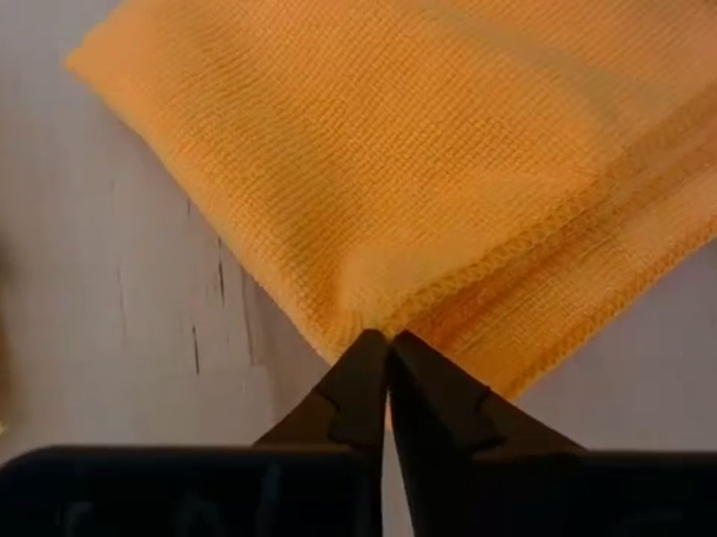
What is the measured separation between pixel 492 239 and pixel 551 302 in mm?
23

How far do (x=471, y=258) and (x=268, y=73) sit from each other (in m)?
0.073

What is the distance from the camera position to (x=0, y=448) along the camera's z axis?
14.5cm

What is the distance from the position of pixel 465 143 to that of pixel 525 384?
0.061 metres

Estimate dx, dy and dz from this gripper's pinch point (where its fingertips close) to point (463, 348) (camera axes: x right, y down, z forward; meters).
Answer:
(0.017, -0.001, 0.009)

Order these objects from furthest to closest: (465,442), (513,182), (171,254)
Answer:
(171,254), (513,182), (465,442)

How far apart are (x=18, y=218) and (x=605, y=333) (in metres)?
0.181

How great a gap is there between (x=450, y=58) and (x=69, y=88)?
12.1 centimetres

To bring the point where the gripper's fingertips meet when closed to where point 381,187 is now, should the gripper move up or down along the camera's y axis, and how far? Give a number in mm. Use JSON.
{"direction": "up", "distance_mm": 41}

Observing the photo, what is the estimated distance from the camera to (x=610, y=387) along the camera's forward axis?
0.429ft

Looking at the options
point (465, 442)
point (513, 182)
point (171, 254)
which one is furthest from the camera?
point (171, 254)

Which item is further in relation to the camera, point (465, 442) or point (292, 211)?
point (292, 211)

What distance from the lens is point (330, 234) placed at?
0.120m

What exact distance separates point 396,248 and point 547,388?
59mm

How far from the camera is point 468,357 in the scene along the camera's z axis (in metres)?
0.118

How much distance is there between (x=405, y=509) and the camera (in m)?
0.133

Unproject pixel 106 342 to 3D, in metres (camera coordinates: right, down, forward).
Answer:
(-0.077, 0.023, 0.145)

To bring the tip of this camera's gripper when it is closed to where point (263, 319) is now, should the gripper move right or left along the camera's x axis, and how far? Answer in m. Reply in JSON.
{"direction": "left", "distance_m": 0.036}

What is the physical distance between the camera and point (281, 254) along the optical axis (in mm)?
117

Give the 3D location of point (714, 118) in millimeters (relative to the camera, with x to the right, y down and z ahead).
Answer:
(90, -38, 122)

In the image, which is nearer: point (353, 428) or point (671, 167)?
point (353, 428)

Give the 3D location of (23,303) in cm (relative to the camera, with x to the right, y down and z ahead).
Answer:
(-10.6, 1.1, 14.9)

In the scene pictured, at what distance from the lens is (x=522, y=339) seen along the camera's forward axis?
0.119 meters

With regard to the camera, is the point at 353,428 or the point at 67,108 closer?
the point at 353,428

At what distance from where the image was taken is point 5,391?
0.146 meters

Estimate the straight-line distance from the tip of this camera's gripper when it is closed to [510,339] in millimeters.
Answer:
31

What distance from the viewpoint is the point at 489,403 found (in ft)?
0.230
